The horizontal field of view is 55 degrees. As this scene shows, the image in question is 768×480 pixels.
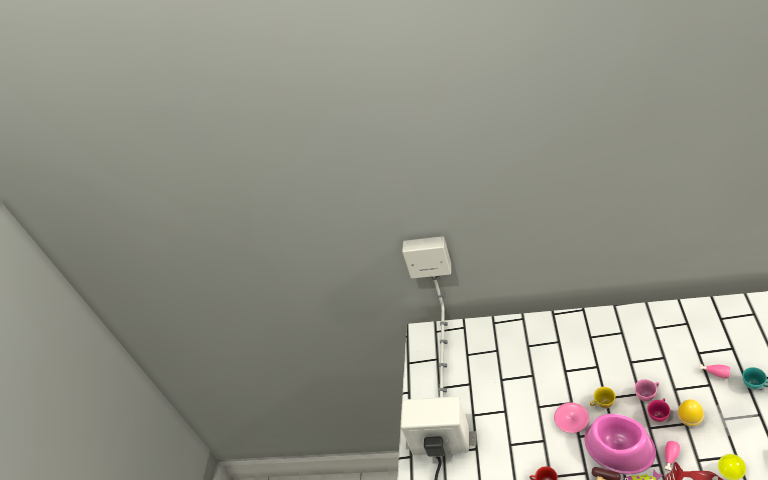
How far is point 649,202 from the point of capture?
1371 mm

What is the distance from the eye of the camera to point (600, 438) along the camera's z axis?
1.296 metres

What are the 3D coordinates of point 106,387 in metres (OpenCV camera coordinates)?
(-0.671, 0.356, 1.766)

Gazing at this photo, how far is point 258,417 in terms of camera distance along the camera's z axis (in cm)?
206.4

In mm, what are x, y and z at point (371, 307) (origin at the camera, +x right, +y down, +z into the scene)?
(-28, 154, 1662)

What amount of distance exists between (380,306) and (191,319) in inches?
18.18

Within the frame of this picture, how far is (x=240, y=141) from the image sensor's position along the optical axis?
4.374ft

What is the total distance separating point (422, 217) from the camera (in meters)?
1.442

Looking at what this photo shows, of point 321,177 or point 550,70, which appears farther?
point 321,177

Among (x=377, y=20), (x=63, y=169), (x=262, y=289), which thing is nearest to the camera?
(x=377, y=20)

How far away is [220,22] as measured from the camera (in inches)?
45.60

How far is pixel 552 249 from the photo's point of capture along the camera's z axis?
1482mm

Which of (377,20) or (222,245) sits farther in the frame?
(222,245)

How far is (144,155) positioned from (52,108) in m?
0.175

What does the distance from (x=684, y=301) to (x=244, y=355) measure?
1040 millimetres

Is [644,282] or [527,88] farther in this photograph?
[644,282]

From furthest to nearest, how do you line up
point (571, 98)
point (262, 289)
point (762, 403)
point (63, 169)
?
point (262, 289) → point (63, 169) → point (762, 403) → point (571, 98)

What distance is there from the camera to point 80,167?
140.9 centimetres

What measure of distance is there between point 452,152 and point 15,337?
96.1 centimetres

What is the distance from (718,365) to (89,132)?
1242 mm

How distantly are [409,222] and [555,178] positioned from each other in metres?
0.297

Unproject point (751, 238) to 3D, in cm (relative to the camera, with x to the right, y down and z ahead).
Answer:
(71.4, -0.3, 142.0)

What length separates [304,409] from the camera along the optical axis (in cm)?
201.4
